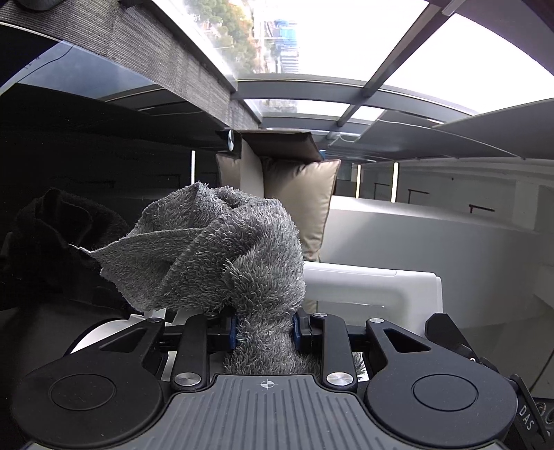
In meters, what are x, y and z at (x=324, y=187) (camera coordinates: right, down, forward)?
(0.290, -0.284, 1.325)

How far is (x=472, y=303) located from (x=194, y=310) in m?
3.07

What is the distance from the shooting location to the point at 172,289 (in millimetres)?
111

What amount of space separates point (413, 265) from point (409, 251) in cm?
14.8

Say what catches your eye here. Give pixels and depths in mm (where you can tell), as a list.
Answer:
- grey terry cloth [221, 249]: 108 mm
- white container [374, 290]

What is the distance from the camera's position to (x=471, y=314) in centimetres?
217.4

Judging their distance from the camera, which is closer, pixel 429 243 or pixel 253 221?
pixel 253 221

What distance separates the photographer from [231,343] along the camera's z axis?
0.09 metres

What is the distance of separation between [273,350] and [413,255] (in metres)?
2.23

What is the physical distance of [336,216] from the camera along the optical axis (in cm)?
188.6

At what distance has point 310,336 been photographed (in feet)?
0.31

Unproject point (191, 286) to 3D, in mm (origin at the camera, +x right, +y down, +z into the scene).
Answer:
(-34, 20, 110)

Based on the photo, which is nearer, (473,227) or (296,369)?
(296,369)

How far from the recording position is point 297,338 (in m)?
0.10

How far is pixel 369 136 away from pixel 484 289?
2837 millimetres

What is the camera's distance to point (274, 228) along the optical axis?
11.2 cm

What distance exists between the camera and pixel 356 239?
6.370ft

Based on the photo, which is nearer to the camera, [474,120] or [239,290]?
[239,290]
